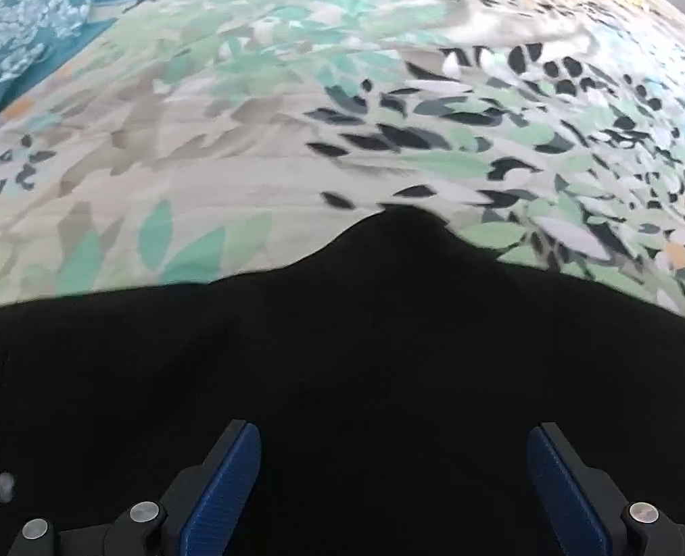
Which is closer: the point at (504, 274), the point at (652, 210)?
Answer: The point at (504, 274).
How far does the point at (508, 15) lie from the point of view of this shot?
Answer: 18.5 inches.
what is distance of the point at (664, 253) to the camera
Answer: 9.2 inches.
